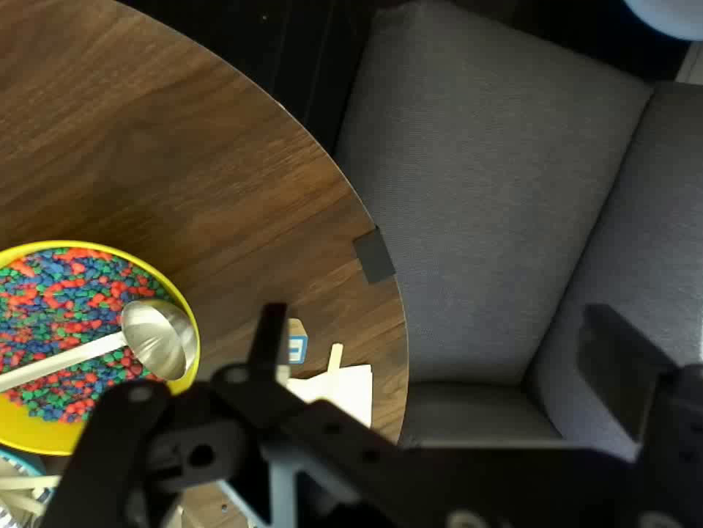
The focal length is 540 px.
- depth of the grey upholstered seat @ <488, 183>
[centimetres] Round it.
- 118 cm
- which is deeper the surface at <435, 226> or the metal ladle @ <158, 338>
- the surface at <435, 226>
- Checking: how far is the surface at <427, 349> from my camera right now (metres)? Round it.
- 1.33 m
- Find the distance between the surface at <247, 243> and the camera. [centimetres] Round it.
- 45 cm
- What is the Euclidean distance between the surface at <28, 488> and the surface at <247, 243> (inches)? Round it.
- 10 in
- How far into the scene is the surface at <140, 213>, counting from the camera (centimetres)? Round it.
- 42 cm
